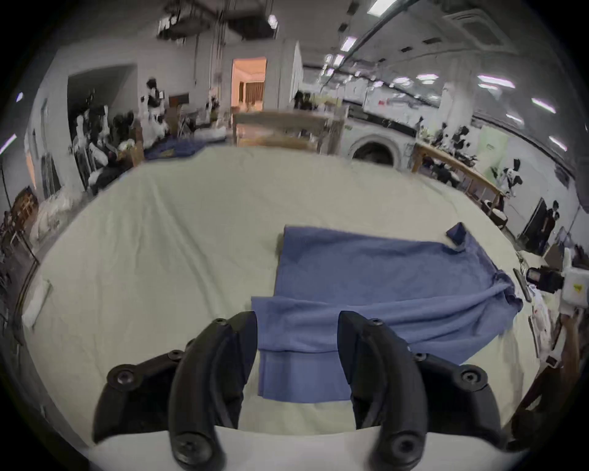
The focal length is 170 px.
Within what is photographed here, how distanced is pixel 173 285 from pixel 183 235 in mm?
108

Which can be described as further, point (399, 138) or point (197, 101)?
point (197, 101)

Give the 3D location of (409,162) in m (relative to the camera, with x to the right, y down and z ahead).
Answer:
(0.918, -0.594, 1.128)

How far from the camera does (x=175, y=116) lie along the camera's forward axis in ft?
9.059

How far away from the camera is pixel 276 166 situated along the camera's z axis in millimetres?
590

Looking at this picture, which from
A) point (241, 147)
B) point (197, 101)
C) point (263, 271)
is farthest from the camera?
point (197, 101)

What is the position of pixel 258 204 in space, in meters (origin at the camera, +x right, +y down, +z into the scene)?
(-0.082, -0.072, 0.389)

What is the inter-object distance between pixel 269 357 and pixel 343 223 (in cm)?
29.6

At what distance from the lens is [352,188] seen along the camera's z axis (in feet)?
1.717

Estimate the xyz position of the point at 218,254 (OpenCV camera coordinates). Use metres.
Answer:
(-0.125, 0.030, 0.268)

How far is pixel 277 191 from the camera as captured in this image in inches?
17.43

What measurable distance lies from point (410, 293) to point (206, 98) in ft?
20.164

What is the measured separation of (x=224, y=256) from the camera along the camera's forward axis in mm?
268

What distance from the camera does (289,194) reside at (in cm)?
44.2

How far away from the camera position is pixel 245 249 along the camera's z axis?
285 mm

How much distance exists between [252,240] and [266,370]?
0.207 m

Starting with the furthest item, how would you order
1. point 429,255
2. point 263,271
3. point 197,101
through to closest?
1. point 197,101
2. point 429,255
3. point 263,271

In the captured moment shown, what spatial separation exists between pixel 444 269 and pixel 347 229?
241 mm

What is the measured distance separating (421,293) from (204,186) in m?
0.559

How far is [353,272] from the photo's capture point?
0.884 feet

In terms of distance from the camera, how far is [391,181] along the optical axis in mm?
637

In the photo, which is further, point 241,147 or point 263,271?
point 241,147

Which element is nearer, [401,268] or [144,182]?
[401,268]
